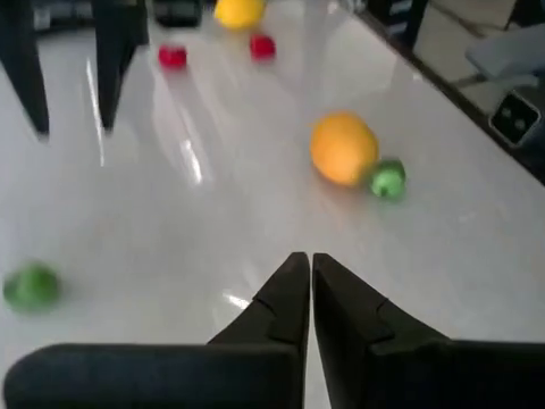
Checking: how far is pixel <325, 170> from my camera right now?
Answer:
~32.6 cm
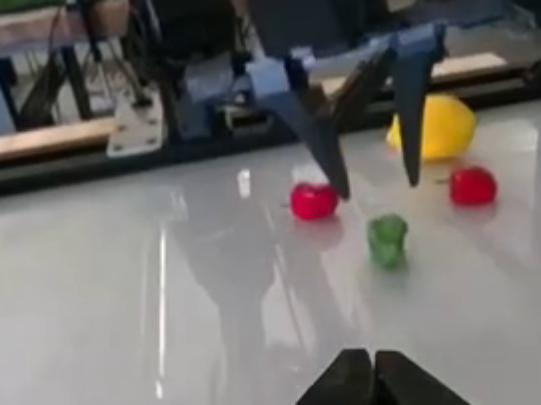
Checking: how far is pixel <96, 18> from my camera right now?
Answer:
~154.0 cm
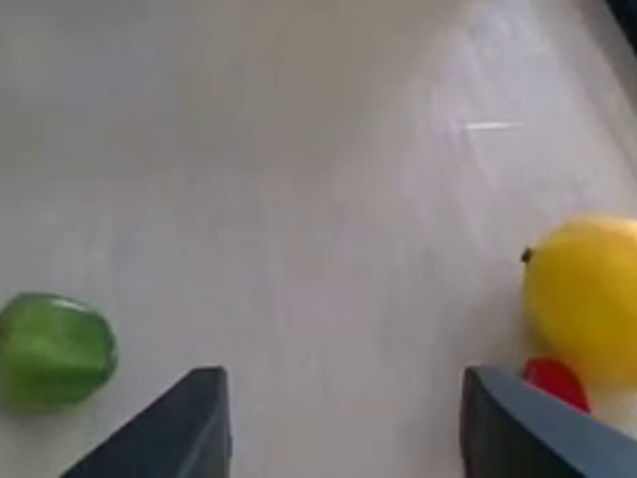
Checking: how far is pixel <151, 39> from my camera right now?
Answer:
~33.2 cm
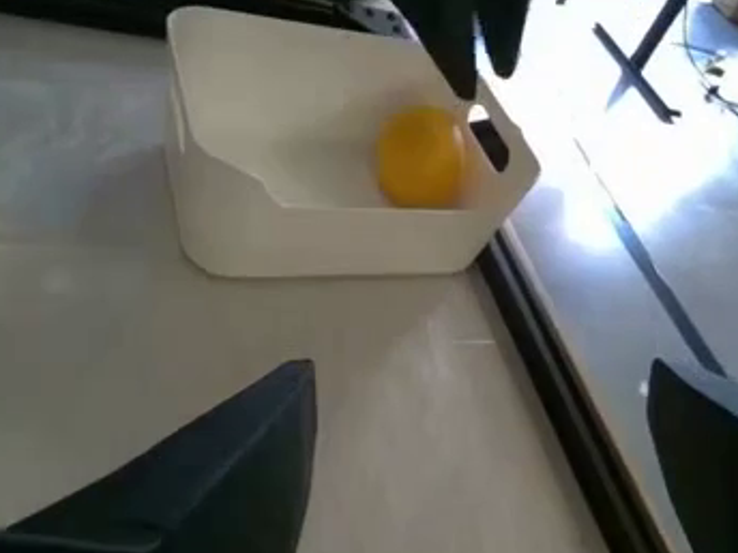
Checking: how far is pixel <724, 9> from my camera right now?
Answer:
~419.2 cm
